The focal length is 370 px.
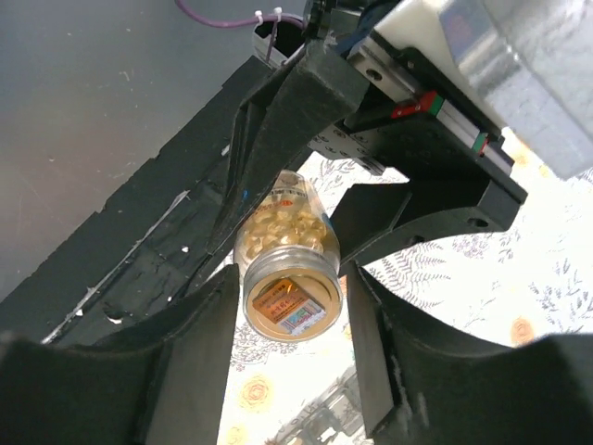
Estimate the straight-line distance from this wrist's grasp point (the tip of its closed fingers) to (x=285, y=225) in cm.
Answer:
2.4

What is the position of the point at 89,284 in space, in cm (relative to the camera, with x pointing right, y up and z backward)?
(-20.0, -5.6, -34.8)

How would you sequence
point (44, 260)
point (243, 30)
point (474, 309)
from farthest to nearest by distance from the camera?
point (243, 30)
point (474, 309)
point (44, 260)

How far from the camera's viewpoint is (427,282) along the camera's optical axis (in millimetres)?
427

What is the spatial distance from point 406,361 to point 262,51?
0.471 meters

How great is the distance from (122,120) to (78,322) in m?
0.217

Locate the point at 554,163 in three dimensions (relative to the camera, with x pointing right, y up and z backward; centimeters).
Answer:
(5.6, 1.4, -7.8)

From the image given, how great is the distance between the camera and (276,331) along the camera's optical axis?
148mm

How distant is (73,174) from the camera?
14.72 inches

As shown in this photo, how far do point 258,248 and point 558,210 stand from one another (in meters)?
0.513

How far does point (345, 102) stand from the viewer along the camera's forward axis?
0.109m

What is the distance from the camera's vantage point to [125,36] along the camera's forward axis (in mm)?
430

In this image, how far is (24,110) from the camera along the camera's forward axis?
38.1 cm

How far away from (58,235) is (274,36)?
0.348 m

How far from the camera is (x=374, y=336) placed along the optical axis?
98 millimetres

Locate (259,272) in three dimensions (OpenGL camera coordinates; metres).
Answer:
(-0.014, -0.018, -0.140)

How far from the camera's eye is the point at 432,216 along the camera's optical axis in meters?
0.150

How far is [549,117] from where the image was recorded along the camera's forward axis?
0.231 ft

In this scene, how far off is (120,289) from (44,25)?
0.320 m

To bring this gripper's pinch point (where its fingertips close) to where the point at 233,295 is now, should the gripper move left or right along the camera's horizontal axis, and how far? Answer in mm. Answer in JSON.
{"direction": "left", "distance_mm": 22}

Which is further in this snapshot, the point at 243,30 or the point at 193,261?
the point at 243,30

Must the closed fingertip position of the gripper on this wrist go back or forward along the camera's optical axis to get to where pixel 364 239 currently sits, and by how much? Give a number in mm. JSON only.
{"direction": "forward", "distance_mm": 26}

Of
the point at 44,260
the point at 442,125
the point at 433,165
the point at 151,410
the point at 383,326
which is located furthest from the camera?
the point at 44,260

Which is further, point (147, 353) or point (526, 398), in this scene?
point (147, 353)

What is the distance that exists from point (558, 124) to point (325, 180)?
365 millimetres

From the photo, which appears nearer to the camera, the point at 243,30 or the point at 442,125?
the point at 442,125

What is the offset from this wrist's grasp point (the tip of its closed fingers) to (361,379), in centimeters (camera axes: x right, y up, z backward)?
(2.3, -3.1, 3.1)
